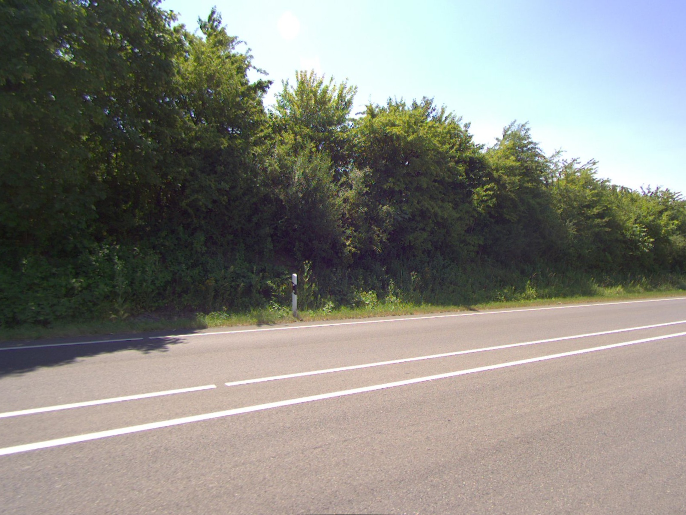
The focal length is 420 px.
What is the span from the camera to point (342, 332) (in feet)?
28.5

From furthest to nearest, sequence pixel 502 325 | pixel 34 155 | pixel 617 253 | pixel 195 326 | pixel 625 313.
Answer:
pixel 617 253, pixel 625 313, pixel 34 155, pixel 502 325, pixel 195 326

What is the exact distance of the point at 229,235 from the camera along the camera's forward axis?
14474 millimetres

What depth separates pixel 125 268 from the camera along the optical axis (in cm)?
1122

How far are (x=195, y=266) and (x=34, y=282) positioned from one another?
12.6 ft

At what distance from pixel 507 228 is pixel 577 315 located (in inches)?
392

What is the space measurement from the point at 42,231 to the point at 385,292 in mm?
9824

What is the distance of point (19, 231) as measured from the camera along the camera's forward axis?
36.6 feet

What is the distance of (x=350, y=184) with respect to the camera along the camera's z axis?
60.1 ft

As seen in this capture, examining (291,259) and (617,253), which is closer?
(291,259)

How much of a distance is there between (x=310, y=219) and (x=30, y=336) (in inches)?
326

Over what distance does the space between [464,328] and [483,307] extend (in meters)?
4.39

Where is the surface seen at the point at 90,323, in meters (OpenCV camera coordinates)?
(-5.21, 1.32, 8.82)

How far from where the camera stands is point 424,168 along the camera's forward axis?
18.1 m

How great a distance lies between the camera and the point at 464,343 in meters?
7.50

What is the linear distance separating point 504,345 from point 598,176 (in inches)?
979

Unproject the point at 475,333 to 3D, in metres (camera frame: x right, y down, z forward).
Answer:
(2.70, 1.49, 8.53)

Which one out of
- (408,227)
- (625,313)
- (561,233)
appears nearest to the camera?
(625,313)

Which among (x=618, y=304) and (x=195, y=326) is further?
(x=618, y=304)

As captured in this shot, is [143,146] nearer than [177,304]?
Yes

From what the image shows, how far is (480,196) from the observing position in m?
19.3

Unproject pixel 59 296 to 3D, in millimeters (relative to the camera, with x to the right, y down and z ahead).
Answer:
(-6499, 866, 9829)

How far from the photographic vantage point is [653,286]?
23678 mm
